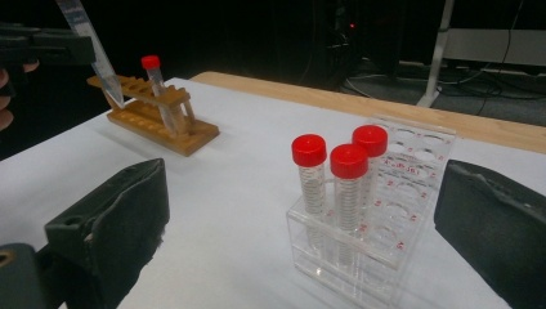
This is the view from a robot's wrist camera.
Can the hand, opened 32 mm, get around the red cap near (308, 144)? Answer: Yes.
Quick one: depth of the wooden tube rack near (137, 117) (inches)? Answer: 19.5 in.
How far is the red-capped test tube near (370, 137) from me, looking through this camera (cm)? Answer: 16.6 cm.
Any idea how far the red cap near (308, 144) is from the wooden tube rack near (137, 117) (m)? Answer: 0.423 m.
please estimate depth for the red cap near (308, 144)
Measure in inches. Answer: 6.6 in.
